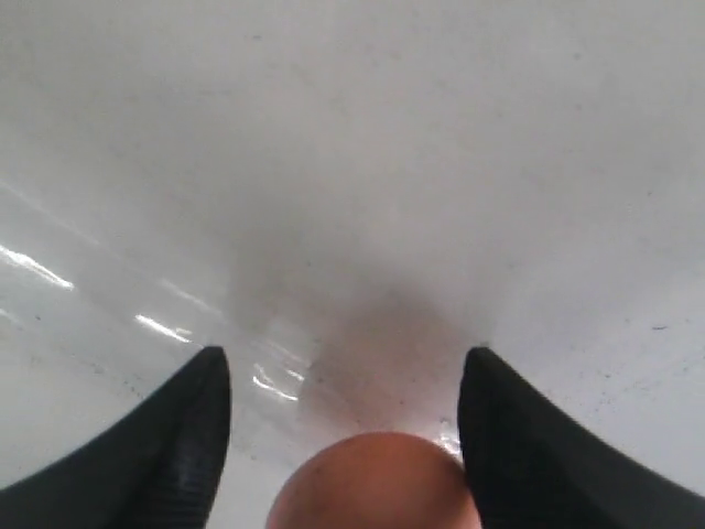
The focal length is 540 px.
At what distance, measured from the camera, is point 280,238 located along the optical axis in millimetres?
113

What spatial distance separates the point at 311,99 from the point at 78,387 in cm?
10.9

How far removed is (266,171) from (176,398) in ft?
0.14

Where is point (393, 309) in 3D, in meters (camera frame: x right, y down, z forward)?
(0.009, 0.015, 0.120)

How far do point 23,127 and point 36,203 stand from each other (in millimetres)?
17

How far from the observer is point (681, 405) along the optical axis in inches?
4.82

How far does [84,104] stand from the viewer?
0.336ft

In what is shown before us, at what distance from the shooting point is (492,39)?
0.282 feet

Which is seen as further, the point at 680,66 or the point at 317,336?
the point at 317,336

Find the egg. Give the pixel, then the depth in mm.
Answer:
[375,485], 107 mm

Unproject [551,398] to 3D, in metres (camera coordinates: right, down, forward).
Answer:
(0.047, 0.037, 0.129)

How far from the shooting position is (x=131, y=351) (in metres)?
0.14

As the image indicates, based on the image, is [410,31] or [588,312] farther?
[588,312]

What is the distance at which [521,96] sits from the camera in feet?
0.29

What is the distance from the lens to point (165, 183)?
10.9 centimetres

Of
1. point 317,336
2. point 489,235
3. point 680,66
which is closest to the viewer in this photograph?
point 680,66

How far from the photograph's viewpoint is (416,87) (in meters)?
0.09

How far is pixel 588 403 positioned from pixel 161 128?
111mm
